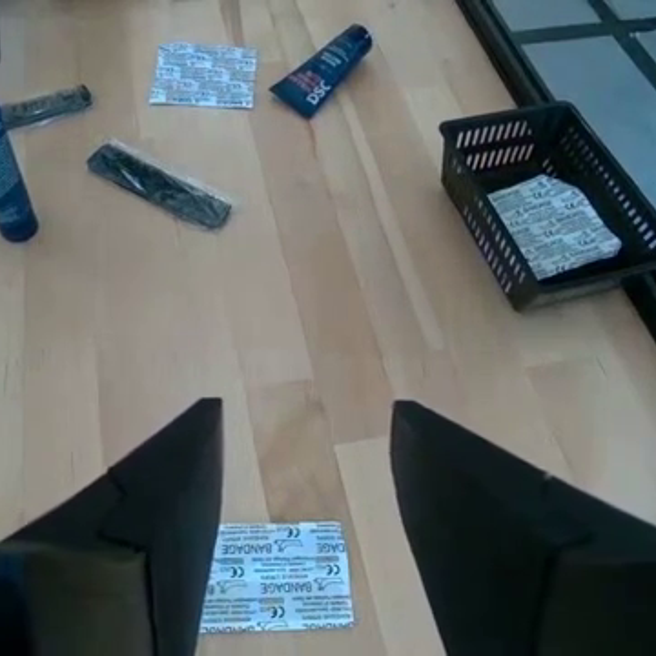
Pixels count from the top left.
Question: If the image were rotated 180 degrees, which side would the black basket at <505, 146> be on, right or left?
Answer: left

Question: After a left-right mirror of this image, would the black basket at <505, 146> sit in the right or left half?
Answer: left

